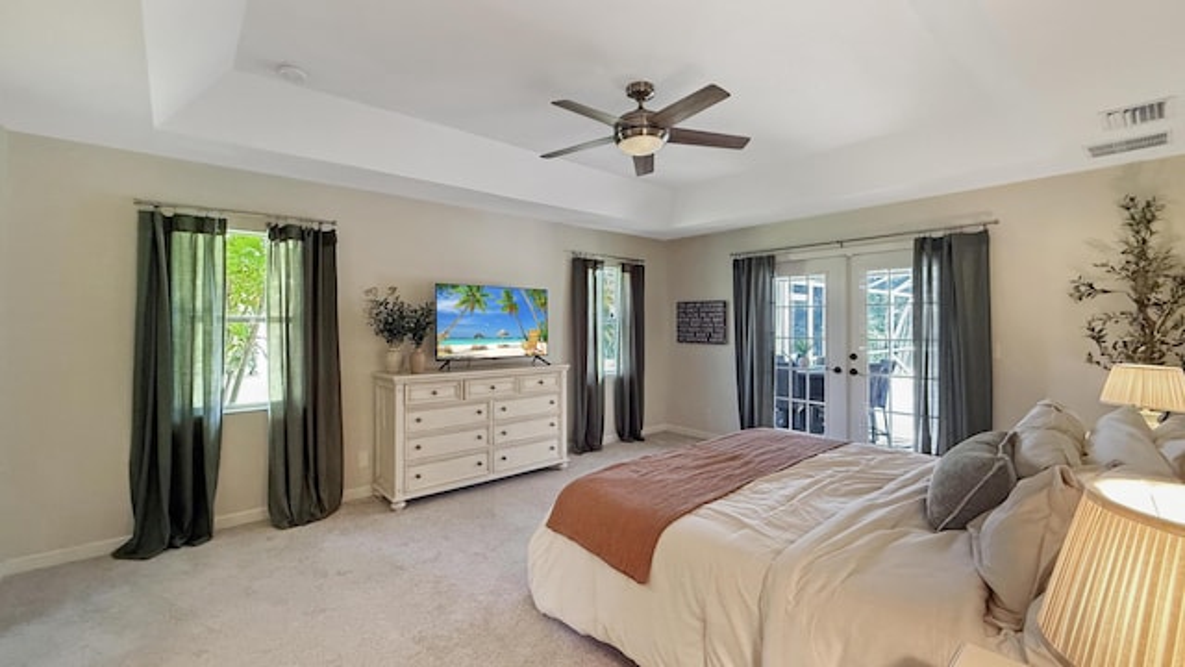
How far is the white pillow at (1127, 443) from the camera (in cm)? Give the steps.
Opposite edges: (1087, 457), (1166, 457)
Physical size ≈ 27.9 cm
Size in pixels = 1166 − 1087 = 79 px
Focal length ≈ 510 px
Distance = focal length × physical size / size in pixels = 510 × 27.9 / 79 = 180.1 cm
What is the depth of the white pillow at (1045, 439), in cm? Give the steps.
Opposite edges: (1043, 400), (1043, 471)
Physical size ≈ 26.0 cm
Size in pixels = 471 − 400 = 71 px
Distance = focal length × physical size / size in pixels = 510 × 26.0 / 71 = 186.8 cm
